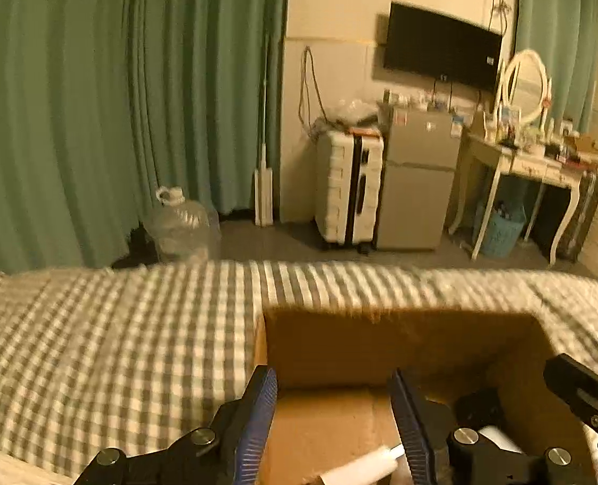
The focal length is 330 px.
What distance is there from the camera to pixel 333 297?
350 mm

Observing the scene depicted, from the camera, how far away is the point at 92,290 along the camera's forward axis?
358 mm

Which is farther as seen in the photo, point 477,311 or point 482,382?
point 482,382

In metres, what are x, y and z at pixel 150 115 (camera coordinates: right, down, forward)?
(-0.924, -0.810, 1.784)

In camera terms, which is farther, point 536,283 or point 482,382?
point 536,283

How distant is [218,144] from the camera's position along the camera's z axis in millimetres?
1913

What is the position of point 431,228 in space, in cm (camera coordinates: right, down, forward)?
(75.0, -9.6, 177.5)

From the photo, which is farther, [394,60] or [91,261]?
[394,60]

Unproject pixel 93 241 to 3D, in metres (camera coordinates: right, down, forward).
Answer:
(-1.012, -0.042, 1.388)

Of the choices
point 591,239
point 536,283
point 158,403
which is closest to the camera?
point 158,403

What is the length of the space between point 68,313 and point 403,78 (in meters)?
1.95

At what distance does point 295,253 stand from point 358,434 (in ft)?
5.19

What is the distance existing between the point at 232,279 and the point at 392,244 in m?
1.54

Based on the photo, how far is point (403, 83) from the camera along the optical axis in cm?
171.5

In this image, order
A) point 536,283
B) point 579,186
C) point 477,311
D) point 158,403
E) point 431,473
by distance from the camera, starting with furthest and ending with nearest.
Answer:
point 579,186, point 536,283, point 158,403, point 477,311, point 431,473

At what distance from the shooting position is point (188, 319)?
31.6 centimetres

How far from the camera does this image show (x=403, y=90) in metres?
1.74

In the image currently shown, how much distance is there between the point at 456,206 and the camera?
2010mm

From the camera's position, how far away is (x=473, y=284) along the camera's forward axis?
406mm

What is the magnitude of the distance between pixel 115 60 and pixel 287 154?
1.23m

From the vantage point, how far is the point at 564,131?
5.459 feet

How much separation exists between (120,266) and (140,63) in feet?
3.95

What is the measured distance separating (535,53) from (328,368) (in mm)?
2326
